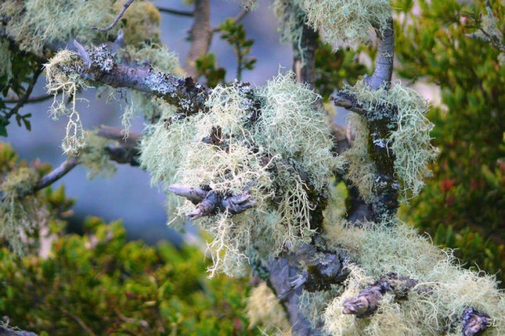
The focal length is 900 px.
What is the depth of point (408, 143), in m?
0.871
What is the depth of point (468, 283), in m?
0.787
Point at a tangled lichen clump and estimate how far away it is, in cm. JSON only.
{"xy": [247, 164], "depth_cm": 79.2}
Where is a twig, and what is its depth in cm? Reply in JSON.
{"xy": [56, 174], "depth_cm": 112.1}
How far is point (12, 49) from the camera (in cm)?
102.8
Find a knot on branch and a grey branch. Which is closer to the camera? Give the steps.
Knot on branch: pixel (213, 200), depth ≈ 75.5 cm
Grey branch: pixel (141, 80), depth ≈ 87.3 cm
Depths: 75.5 < 87.3
Closer: knot on branch
